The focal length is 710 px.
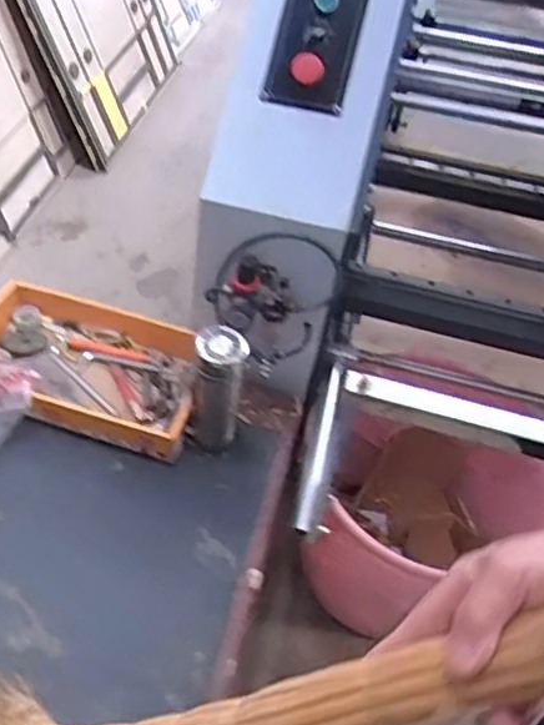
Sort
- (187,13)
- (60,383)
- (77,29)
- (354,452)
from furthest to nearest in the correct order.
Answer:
(187,13)
(77,29)
(354,452)
(60,383)

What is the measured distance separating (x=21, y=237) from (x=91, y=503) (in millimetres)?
1123

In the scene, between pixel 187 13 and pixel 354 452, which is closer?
pixel 354 452

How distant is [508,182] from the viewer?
1248mm

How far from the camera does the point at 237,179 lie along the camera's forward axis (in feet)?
3.102

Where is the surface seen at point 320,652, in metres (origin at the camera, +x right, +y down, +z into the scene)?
(0.086, 0.537, 1.398)

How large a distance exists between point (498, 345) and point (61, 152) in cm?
145.7

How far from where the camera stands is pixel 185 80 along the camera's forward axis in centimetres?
226.8

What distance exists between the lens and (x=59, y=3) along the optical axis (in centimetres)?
176.1

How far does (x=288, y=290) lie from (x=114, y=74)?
4.537 ft

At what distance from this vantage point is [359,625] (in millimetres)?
1388

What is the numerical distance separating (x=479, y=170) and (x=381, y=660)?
103.0cm

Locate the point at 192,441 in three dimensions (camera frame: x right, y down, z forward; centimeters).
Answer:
(-12.1, 11.8, 108.6)

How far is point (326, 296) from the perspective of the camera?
3.291 feet

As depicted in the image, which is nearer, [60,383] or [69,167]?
[60,383]

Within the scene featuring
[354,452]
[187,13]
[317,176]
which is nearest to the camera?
[317,176]

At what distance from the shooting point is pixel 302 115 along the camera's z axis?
91.3cm

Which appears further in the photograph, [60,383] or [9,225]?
[9,225]

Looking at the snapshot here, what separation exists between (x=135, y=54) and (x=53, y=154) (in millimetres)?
416

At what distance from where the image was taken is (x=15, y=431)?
1.070 metres

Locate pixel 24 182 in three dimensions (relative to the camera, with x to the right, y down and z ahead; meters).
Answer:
(-0.701, -0.508, 1.928)

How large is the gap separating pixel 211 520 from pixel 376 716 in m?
0.709

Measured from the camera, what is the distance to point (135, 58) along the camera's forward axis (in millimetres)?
2102
